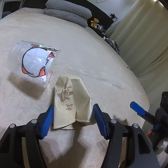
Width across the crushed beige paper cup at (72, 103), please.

Approx. 0.05m.

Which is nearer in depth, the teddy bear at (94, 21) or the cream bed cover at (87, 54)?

The cream bed cover.

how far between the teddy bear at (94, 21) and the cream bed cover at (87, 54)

Approx. 1.80m.

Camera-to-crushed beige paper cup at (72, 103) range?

Approx. 0.11m.

